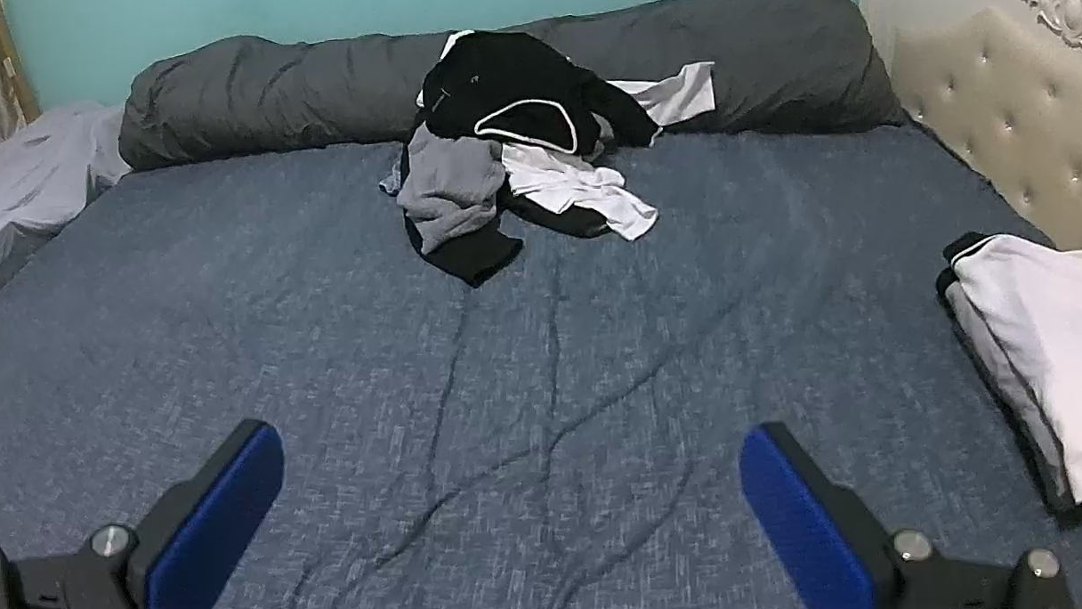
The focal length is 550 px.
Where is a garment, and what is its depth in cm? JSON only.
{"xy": [503, 85], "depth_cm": 90.8}
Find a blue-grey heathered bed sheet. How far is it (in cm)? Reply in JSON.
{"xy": [512, 588], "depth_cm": 38.6}
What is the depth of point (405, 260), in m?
0.772
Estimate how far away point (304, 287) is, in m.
0.735
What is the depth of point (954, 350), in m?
0.502
